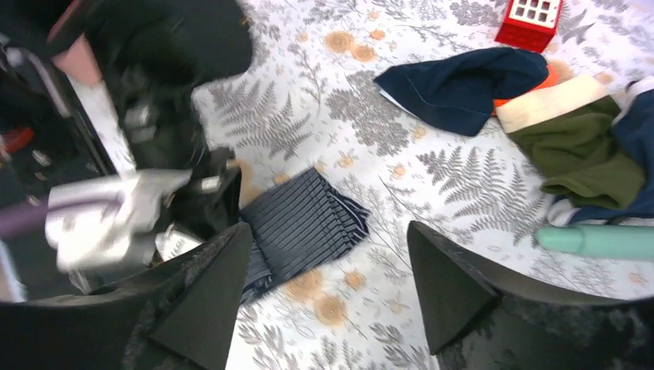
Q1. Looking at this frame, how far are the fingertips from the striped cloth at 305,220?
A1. Roughly 205 millimetres.

